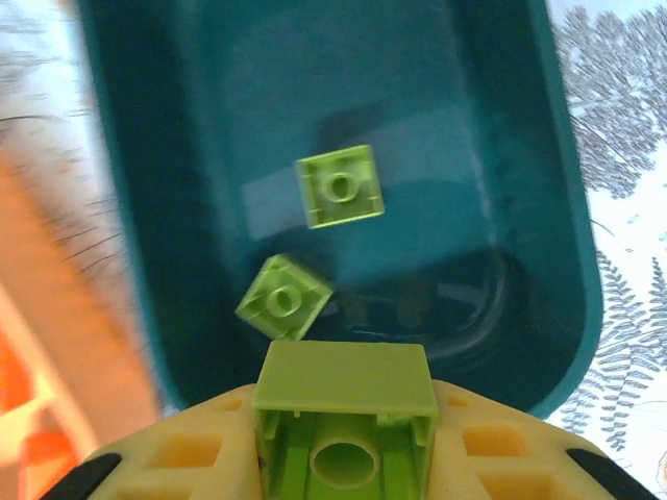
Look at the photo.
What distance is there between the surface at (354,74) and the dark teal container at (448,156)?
6.2cm
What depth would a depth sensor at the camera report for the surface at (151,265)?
16.5cm
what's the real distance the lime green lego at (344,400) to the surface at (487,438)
2.6cm
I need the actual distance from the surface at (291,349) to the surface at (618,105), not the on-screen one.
19.9cm
